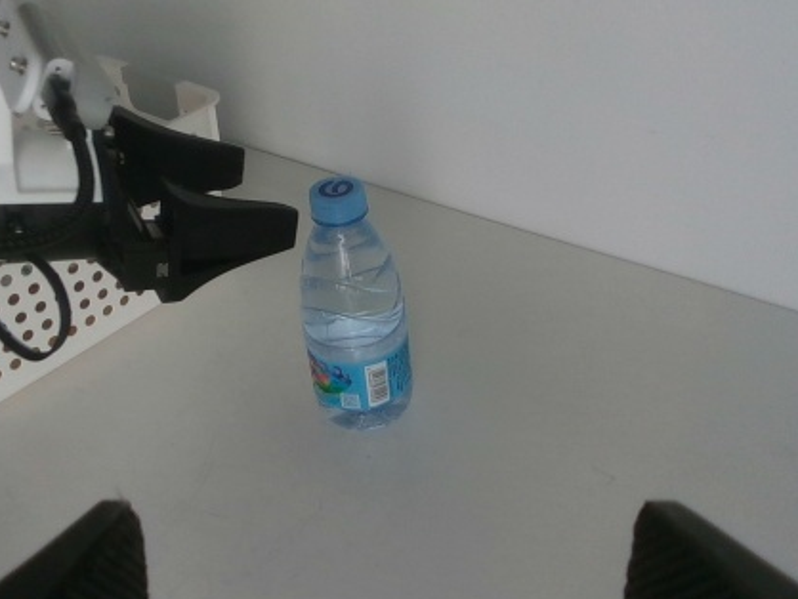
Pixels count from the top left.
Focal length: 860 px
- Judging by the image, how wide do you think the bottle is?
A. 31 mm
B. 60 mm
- B
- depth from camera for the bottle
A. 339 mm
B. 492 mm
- B
